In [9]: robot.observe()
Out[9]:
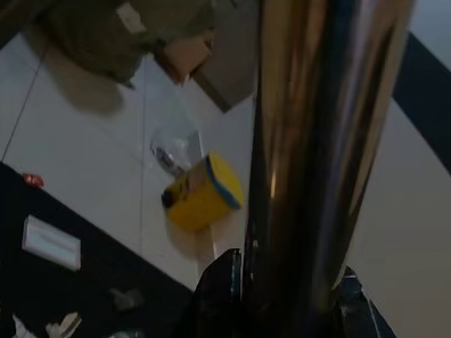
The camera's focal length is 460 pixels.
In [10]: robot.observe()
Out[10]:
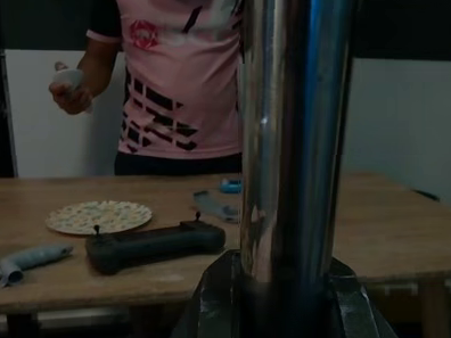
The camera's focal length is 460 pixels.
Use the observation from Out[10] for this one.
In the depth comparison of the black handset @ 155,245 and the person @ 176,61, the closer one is the black handset.
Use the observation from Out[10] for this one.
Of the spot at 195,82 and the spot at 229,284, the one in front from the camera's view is the spot at 229,284.
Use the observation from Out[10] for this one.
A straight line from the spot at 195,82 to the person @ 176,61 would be 6 centimetres long.
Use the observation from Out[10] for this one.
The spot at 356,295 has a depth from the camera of 8 centimetres.
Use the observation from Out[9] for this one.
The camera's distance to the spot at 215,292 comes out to 8 centimetres.
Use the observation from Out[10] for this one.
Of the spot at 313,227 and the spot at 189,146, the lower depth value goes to the spot at 313,227.
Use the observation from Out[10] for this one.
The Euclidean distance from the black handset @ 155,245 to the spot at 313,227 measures 55 centimetres.
